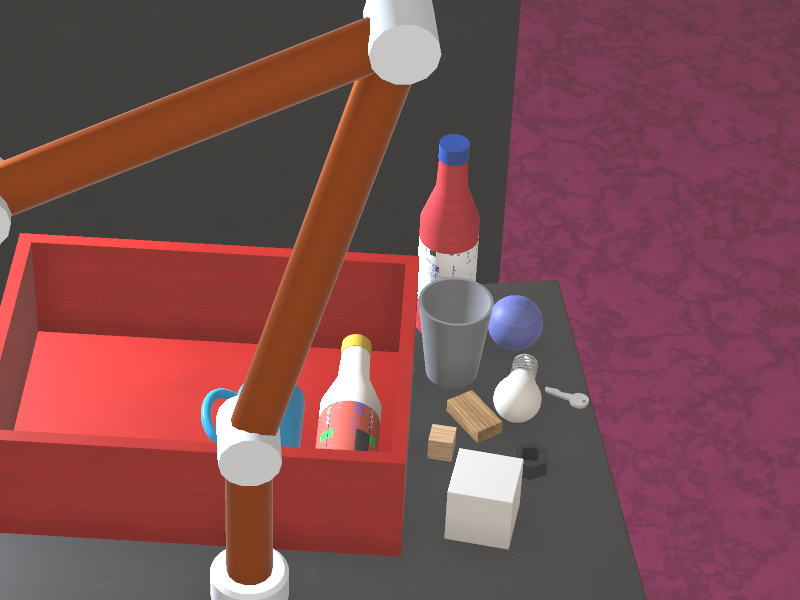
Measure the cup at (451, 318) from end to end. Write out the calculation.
Actual size ≈ 11.0 cm
Opposite edges: (436, 384), (461, 278)
Size in the image = √((461 - 436)² + (384 - 278)²) = 109 px
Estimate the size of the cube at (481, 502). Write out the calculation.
Actual size ≈ 8.5 cm
Opposite edges: (475, 543), (490, 454)
Size in the image = √((490 - 475)² + (543 - 454)²) = 90 px
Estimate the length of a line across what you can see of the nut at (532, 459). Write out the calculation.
Actual size ≈ 3.6 cm
Opposite edges: (527, 443), (538, 476)
Size in the image = √((538 - 527)² + (476 - 443)²) = 35 px
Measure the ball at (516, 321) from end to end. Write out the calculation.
Actual size ≈ 5.5 cm
Opposite edges: (510, 349), (522, 296)
Size in the image = √((522 - 510)² + (349 - 296)²) = 54 px
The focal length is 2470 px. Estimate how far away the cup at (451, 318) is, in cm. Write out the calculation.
Depth = focal length · actual size / size in the image = 2470 · 11.0 / 109 = 249.3 cm
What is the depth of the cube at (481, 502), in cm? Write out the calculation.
Depth = focal length · actual size / size in the image = 2470 · 8.5 / 90 = 233.3 cm
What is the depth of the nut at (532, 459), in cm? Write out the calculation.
Depth = focal length · actual size / size in the image = 2470 · 3.6 / 35 = 254.1 cm
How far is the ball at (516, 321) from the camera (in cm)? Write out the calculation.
Depth = focal length · actual size / size in the image = 2470 · 5.5 / 54 = 251.6 cm
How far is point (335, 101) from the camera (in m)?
2.876
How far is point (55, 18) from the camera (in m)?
2.754
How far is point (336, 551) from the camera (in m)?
2.307
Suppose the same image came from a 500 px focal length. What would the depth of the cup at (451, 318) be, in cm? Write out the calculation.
Depth = focal length · actual size / size in the image = 500 · 11.0 / 109 = 50.5 cm
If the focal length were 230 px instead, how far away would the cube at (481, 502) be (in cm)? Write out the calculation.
Depth = focal length · actual size / size in the image = 230 · 8.5 / 90 = 21.7 cm
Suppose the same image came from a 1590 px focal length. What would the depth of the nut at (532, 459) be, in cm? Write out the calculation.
Depth = focal length · actual size / size in the image = 1590 · 3.6 / 35 = 163.5 cm
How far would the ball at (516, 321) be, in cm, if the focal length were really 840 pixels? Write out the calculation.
Depth = focal length · actual size / size in the image = 840 · 5.5 / 54 = 85.6 cm
